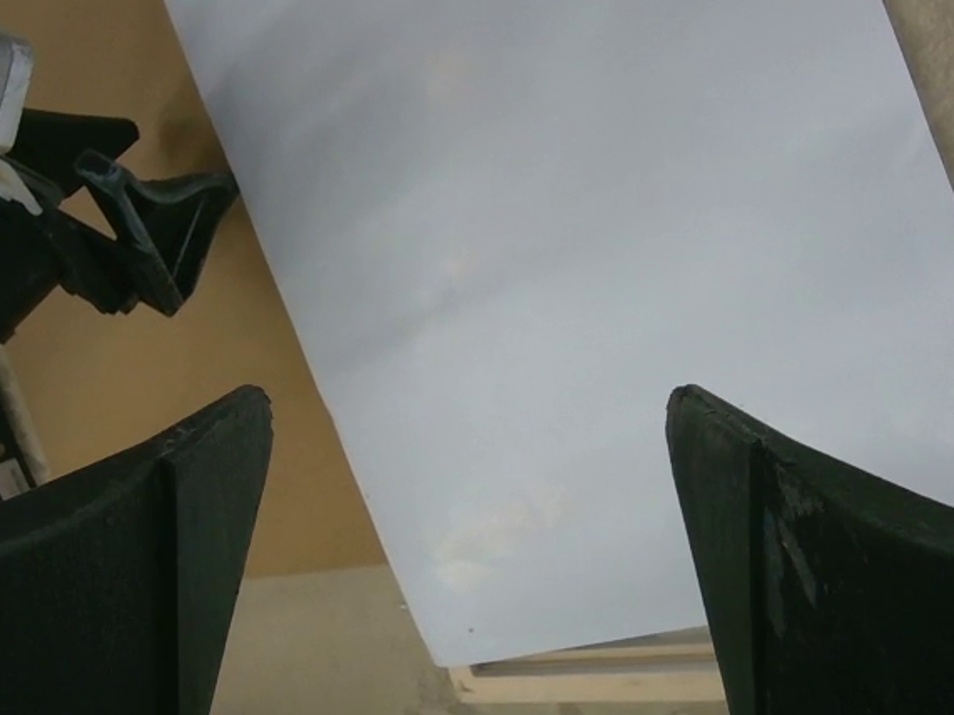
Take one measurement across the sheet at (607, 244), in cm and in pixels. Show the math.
Physical size: about 30.6 cm
Edge pixels: (308, 357), (924, 125)
Size in pixels = sqrt((924 - 308)^2 + (357 - 125)^2) = 658 px
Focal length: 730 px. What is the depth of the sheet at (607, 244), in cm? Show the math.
Distance from the camera = focal length * physical size / size in pixels = 730 * 30.6 / 658 = 33.9 cm
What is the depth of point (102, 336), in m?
0.48
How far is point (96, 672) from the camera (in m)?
0.08
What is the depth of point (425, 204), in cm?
35.5
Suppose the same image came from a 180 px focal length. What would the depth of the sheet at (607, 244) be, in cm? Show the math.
Distance from the camera = focal length * physical size / size in pixels = 180 * 30.6 / 658 = 8.4 cm
